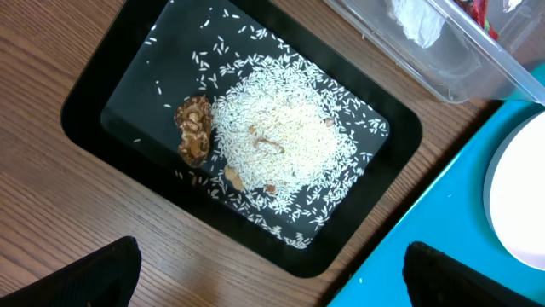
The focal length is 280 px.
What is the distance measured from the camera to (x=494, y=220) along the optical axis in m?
0.292

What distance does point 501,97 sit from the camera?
0.733ft

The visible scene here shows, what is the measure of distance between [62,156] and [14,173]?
4.9 cm

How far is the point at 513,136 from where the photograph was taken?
0.277 metres

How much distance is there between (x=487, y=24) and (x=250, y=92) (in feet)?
0.761

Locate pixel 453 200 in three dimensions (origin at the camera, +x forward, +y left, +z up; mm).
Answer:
(299, -196, -51)

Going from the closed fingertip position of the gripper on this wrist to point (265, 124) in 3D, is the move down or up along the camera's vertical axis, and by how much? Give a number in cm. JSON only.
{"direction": "up", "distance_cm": 6.3}

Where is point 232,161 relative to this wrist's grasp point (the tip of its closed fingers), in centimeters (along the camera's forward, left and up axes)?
(17.8, 4.0, 2.6)

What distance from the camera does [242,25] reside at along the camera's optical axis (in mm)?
254

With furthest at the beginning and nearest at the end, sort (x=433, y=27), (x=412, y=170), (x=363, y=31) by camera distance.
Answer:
1. (x=412, y=170)
2. (x=363, y=31)
3. (x=433, y=27)

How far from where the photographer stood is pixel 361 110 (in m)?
0.276

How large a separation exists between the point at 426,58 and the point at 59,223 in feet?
1.296

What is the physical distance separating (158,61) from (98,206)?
0.156 m

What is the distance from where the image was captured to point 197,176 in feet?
0.905

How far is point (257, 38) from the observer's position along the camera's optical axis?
0.257 meters

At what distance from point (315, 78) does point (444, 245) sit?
0.771 feet

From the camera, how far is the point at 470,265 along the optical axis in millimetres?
315

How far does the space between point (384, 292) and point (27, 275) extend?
15.09 inches

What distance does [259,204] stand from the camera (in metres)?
0.285

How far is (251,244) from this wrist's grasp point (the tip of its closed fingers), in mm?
186

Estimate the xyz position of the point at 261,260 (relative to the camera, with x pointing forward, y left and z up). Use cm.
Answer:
(29.9, 1.3, -11.5)

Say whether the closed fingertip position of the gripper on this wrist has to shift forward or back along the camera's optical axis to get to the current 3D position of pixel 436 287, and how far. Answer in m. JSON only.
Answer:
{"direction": "back", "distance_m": 0.017}

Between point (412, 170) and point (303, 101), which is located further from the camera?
point (412, 170)

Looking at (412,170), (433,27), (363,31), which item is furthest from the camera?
(412,170)

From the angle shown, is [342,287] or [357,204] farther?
[342,287]

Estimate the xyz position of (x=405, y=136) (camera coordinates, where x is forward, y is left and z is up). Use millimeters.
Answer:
(262, -126, 16)
